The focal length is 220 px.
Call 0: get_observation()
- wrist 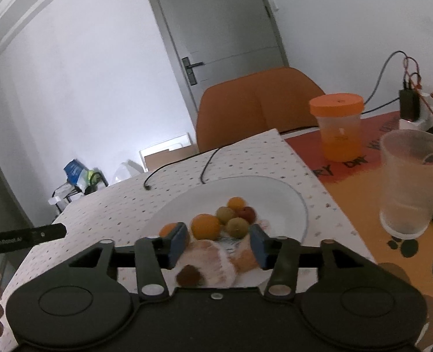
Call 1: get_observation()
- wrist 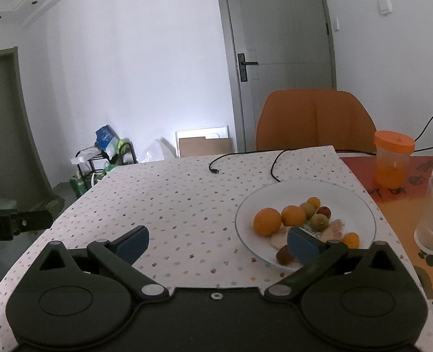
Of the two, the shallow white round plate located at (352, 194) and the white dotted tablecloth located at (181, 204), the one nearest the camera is the shallow white round plate.
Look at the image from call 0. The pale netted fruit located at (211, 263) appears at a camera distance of 20.8 centimetres.
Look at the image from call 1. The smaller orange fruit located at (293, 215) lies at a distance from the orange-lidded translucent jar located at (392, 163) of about 26.4 centimetres.
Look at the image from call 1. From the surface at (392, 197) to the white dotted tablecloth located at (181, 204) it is 43.5 centimetres.
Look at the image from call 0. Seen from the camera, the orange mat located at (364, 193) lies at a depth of 25.3 centimetres.
